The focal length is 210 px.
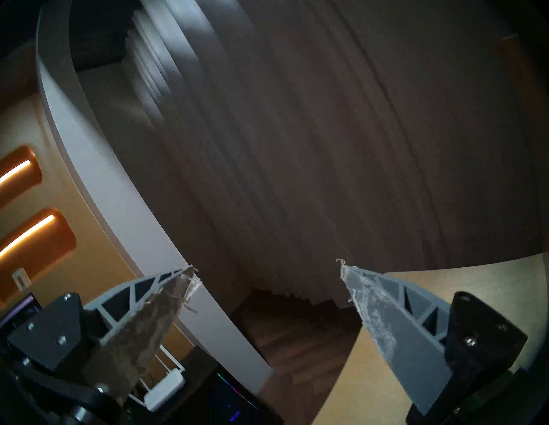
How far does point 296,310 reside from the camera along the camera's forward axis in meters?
1.784

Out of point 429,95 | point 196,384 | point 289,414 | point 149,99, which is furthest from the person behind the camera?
point 149,99

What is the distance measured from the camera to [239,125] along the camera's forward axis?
1236 mm

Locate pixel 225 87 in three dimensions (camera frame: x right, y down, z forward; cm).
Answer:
(-26.3, -72.3, 116.4)

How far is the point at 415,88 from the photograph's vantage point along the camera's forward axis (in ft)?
2.138

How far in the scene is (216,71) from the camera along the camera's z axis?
44.85 inches

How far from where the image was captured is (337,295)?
1440mm

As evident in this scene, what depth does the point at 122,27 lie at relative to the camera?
4.724ft

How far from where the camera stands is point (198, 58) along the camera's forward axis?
1169mm

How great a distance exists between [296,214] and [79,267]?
1510 mm

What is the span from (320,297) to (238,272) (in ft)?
3.308

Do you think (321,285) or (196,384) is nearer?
(196,384)

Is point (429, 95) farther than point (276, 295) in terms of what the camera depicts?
No

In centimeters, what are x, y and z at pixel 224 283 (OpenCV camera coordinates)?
(-48.8, 77.1, 217.9)

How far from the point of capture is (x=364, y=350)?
36.1cm

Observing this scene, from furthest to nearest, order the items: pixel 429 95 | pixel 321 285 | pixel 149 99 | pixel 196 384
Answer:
pixel 149 99
pixel 321 285
pixel 196 384
pixel 429 95

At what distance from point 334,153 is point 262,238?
932mm

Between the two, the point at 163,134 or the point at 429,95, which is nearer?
the point at 429,95

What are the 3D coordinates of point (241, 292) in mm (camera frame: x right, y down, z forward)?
(-327, 904, 2277)

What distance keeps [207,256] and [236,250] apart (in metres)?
0.309

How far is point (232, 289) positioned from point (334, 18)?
231.4 cm

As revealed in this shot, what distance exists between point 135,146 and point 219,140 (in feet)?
3.337

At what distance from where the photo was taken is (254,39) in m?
0.912
